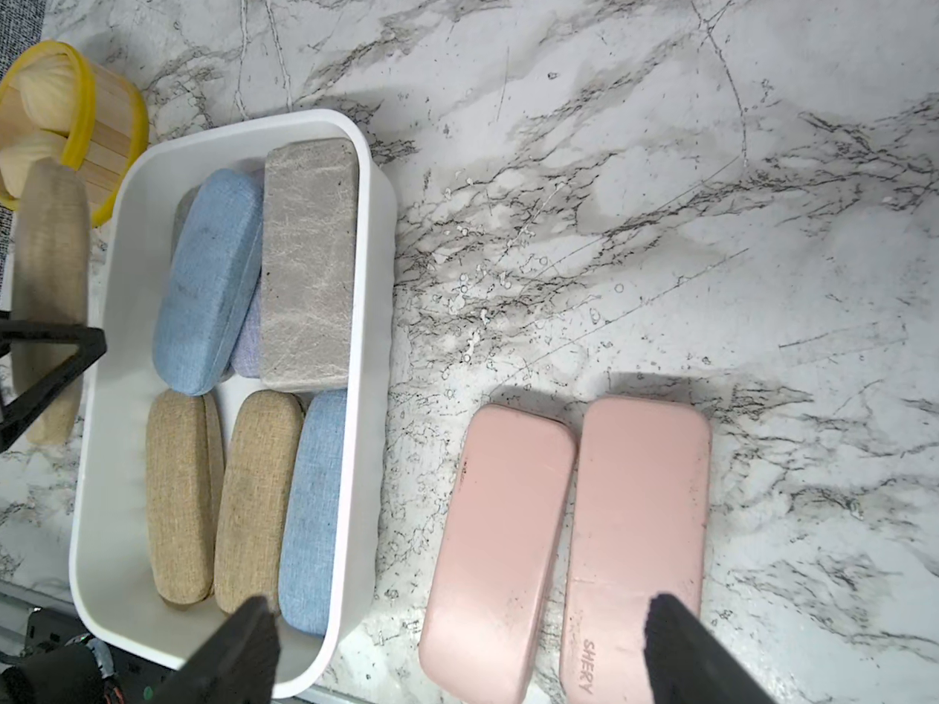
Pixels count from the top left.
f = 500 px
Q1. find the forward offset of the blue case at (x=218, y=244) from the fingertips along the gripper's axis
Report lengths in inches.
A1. 11 in.

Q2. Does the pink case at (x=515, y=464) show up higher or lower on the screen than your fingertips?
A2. Higher.

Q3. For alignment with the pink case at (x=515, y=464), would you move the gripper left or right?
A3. Right.

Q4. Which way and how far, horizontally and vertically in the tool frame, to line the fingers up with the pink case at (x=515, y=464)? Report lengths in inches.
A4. Right: 1 in, down: 4 in.

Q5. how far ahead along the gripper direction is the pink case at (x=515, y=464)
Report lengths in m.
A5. 0.18 m.

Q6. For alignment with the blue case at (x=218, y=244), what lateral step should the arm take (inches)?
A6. Left: 7 in.

